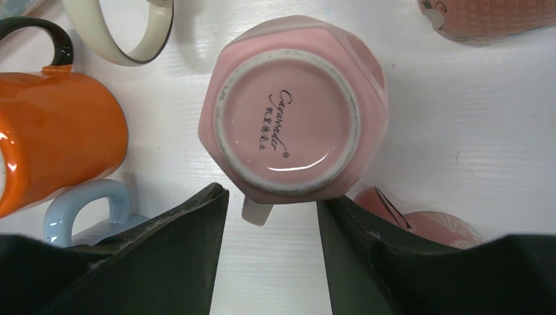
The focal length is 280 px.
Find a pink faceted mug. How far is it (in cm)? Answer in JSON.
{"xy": [292, 125], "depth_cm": 9.6}
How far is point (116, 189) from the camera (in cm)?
21.1
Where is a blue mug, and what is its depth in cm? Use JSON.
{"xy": [97, 189], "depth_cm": 19.4}
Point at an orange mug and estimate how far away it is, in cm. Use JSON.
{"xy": [62, 119], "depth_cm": 17.1}
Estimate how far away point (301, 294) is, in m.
0.239
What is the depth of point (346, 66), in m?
0.088
